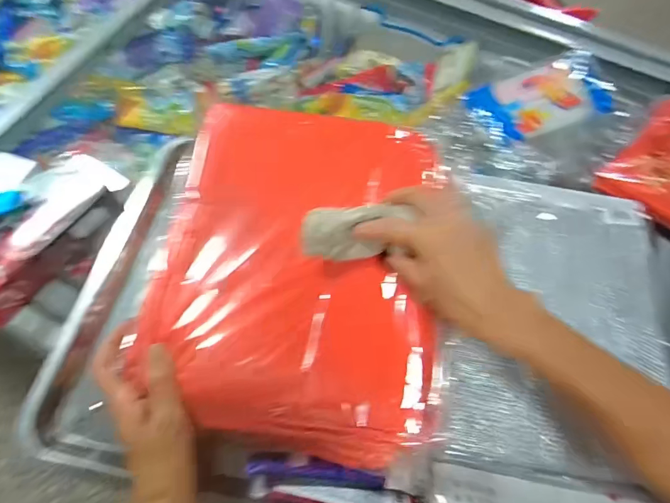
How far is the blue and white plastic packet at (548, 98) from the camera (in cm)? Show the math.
Edges: (482, 127), (611, 84)
True span ≈ 18.8 cm
Apparent span = sqrt((611 - 482)^2 + (127 - 84)^2) = 136 px
Focal length ≈ 400 px
Distance from the camera = focal length * true span / apparent span = 400 * 18.8 / 136 = 55.3 cm
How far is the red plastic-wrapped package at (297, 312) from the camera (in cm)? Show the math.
Edges: (304, 112), (304, 452)
True span ≈ 31.7 cm
Apparent span = 452 - 112 = 340 px
Distance from the camera = focal length * true span / apparent span = 400 * 31.7 / 340 = 37.3 cm
